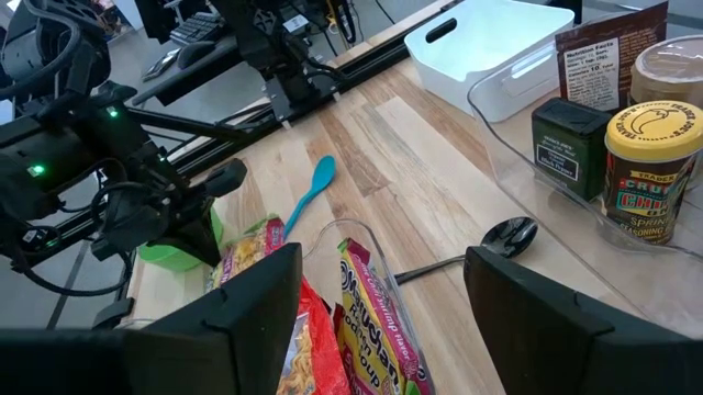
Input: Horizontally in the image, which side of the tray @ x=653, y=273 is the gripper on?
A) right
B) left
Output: B) left
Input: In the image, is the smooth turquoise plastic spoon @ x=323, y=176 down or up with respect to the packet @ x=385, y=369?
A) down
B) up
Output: B) up
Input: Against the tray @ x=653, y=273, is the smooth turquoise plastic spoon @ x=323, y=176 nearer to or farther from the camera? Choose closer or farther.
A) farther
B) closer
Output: A) farther
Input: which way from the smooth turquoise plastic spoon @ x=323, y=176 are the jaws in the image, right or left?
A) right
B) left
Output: A) right
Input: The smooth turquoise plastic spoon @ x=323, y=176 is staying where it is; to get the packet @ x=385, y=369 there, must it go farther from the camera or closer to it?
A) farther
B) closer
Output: A) farther
